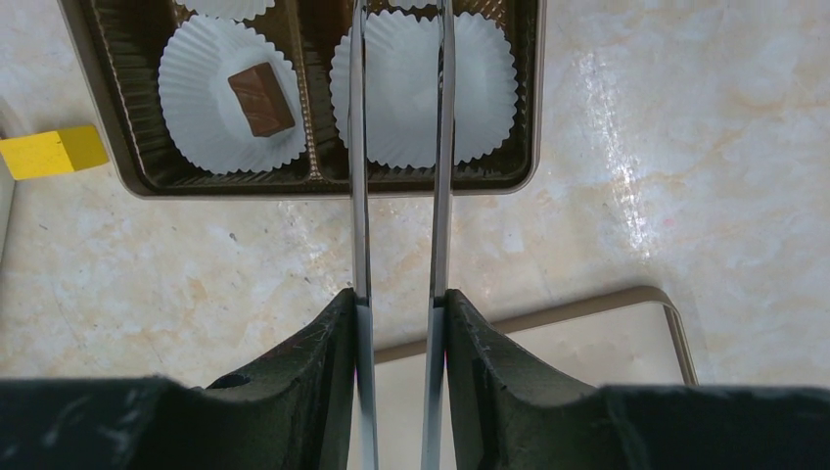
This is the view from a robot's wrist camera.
Q: Suppose you stand behind the camera facing the same way. Which shoulder, left or right, is the yellow block near (65, 151) closer to?
A: left
Q: Suppose someone pokes the tray near (122, 29) so it slides left in the picture; does it go toward the centre or away from the centre of the frame?
A: away from the centre
Q: Reading the image from its right edge, does the metal tweezers near (437, 335) come later than the yellow block near (65, 151)?
A: no
